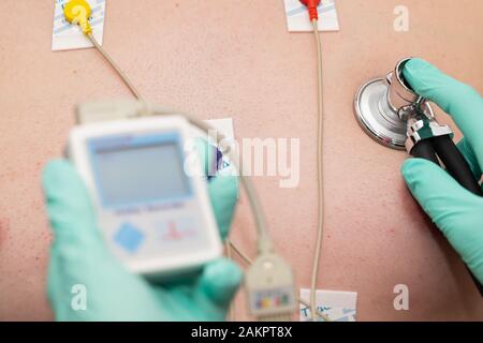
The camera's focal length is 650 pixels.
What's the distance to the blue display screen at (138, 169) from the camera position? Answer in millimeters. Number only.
323
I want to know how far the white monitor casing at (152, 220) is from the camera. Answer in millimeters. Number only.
319
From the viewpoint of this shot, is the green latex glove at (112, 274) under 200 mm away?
No.
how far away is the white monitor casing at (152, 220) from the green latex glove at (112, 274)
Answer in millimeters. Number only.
33
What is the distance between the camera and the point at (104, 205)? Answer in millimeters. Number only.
319
